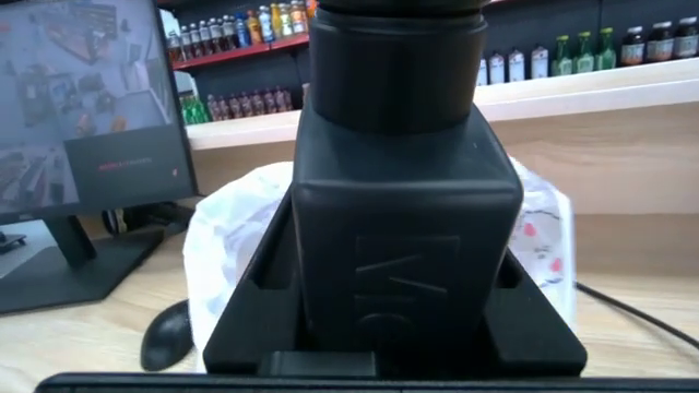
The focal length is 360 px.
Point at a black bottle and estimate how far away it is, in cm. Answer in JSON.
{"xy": [406, 186], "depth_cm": 5.5}
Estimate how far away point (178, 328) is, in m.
0.348
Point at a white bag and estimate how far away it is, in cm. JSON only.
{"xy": [232, 218], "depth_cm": 34.2}
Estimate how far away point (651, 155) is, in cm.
41.2
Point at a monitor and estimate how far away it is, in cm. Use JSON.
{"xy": [95, 157], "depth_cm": 47.4}
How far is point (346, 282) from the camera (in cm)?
6.4
